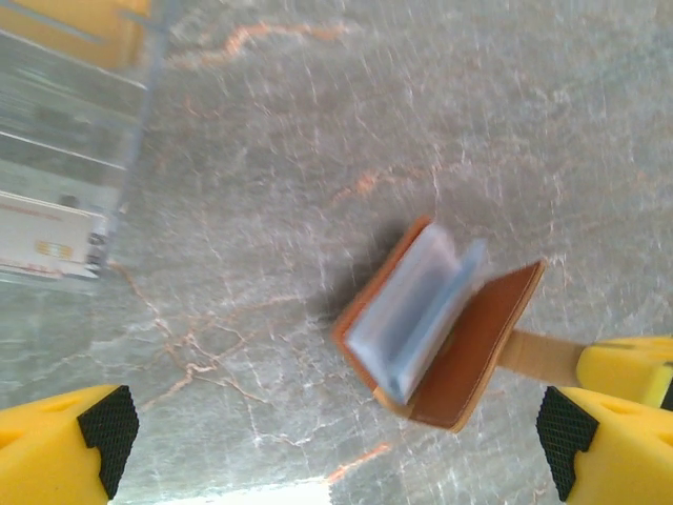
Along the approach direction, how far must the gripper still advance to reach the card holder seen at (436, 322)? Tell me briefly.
Estimated 13.8 centimetres.
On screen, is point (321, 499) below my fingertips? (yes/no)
Yes.
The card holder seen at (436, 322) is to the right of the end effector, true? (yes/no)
yes
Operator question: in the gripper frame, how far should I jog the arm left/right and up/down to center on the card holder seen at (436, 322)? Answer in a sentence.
Move 6.0 centimetres to the right and 7.4 centimetres down.
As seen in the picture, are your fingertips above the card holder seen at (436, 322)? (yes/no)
No.
